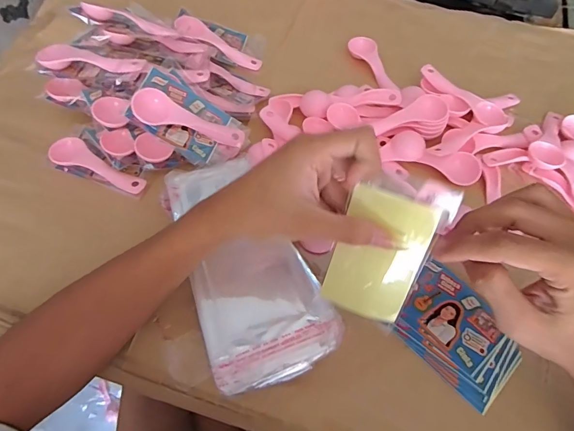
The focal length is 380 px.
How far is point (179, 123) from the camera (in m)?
0.386
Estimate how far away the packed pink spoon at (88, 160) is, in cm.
40.3
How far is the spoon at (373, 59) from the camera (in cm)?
47.6
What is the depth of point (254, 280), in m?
0.328
